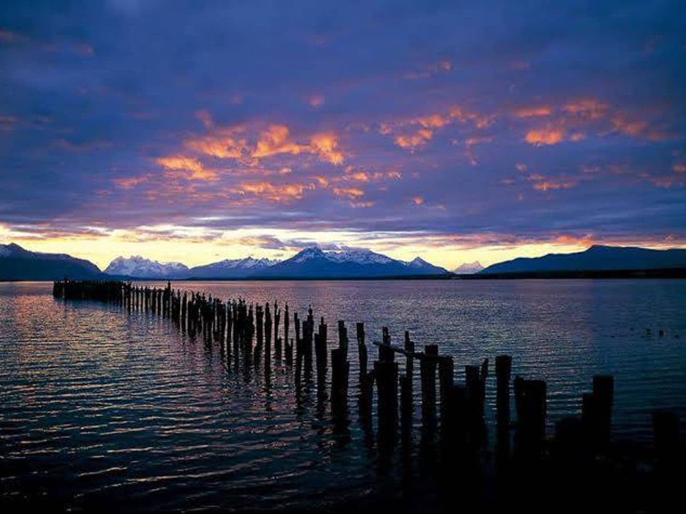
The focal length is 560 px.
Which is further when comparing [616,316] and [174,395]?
[616,316]

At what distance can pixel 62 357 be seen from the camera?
27887 mm

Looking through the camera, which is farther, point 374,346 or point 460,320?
point 460,320

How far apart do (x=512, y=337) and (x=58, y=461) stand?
31018 millimetres

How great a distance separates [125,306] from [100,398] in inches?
2109

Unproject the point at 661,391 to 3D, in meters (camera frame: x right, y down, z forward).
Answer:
(11.32, 4.79, 19.77)

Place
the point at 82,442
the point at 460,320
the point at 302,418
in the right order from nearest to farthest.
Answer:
the point at 82,442 < the point at 302,418 < the point at 460,320

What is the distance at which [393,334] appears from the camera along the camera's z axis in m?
40.0

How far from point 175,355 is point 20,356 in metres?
7.72

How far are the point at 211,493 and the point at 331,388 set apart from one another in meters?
7.99

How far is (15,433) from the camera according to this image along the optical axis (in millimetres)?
14446

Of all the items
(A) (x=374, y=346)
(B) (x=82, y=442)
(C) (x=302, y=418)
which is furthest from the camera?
(A) (x=374, y=346)

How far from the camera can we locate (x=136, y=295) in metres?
65.6

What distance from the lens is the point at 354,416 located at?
1645cm

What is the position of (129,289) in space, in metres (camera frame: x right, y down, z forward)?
(-26.11, 4.02, 68.18)

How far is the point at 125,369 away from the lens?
964 inches

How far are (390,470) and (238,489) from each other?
129 inches

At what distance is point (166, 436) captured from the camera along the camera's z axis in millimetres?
14282

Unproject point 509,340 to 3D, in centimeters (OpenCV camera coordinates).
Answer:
(1082, 541, 3616)

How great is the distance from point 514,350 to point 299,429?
19.6 metres

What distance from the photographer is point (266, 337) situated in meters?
27.4

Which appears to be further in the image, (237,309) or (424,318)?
(424,318)

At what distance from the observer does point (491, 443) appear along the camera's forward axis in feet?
45.2
